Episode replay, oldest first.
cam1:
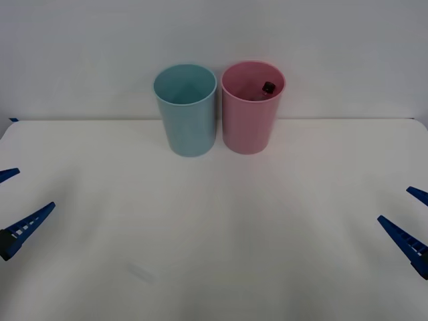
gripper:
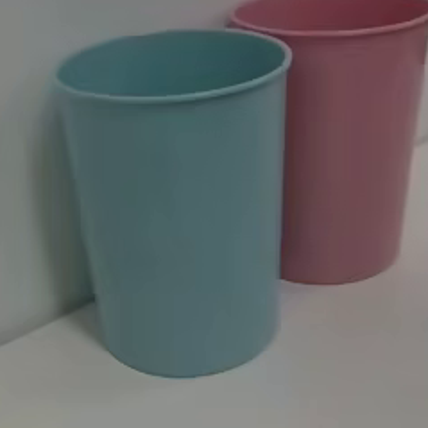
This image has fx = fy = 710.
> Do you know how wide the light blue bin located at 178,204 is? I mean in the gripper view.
Approx. 0.145m.
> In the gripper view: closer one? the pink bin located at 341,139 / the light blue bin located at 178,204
The light blue bin.
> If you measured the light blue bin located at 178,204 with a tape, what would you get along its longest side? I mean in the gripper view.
Approx. 0.266m.
